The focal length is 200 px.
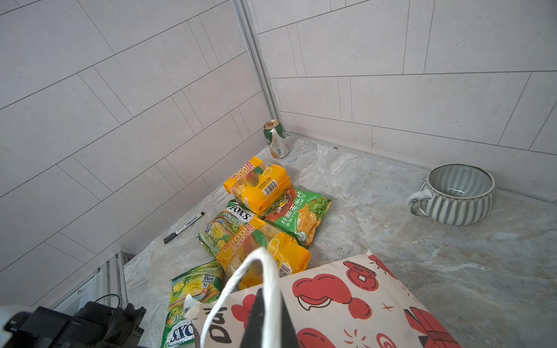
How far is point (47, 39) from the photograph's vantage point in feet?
1.41

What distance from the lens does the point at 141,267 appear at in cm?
57.5

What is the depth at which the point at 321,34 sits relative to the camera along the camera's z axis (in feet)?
1.60

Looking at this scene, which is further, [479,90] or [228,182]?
[228,182]

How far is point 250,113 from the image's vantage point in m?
0.77

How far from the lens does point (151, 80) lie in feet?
1.83

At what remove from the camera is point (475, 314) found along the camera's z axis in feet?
0.91

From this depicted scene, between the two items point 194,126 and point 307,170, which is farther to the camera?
point 194,126

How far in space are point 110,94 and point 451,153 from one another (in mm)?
840

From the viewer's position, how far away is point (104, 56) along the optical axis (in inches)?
19.25

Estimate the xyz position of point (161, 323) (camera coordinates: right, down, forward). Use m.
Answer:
(-0.240, 0.285, 0.438)

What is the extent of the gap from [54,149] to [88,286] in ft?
1.28

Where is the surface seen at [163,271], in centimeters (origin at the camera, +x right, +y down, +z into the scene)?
(-28.7, 21.5, 53.5)

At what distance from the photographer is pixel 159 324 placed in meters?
0.44

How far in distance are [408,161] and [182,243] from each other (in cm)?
66.3

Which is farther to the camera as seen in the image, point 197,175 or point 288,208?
point 197,175

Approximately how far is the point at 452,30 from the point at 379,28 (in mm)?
122

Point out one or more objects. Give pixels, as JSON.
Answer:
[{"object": "cord handle", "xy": [269, 290]}]
